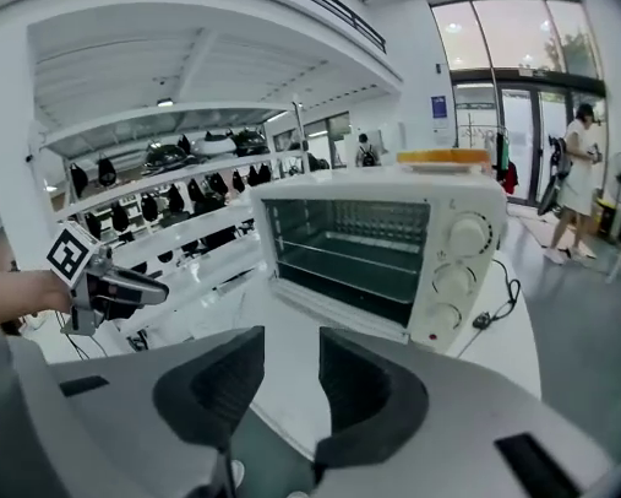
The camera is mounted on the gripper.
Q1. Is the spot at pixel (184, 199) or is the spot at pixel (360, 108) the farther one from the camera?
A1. the spot at pixel (360, 108)

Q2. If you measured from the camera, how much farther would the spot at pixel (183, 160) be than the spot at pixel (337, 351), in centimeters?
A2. 87.0 cm

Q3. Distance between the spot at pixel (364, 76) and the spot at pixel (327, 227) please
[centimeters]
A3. 341.4 cm

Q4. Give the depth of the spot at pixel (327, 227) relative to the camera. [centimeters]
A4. 58.2 cm

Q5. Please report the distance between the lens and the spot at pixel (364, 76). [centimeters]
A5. 233.9 cm

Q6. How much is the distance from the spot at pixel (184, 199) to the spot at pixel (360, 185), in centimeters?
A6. 173.3 cm

